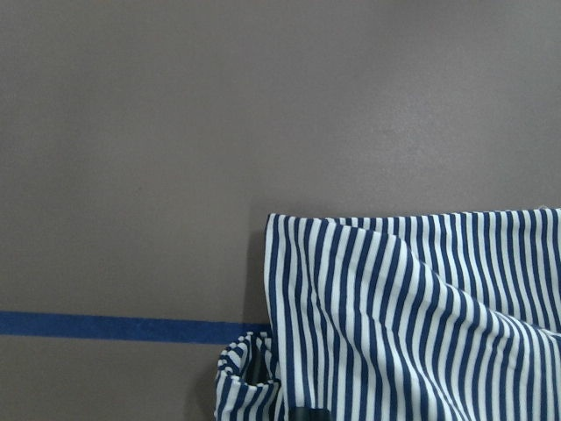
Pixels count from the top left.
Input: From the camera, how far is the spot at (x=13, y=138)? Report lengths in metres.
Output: ~0.201 m
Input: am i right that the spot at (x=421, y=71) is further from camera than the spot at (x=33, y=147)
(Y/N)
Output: Y
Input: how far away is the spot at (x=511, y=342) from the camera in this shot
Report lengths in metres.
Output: ~0.187 m
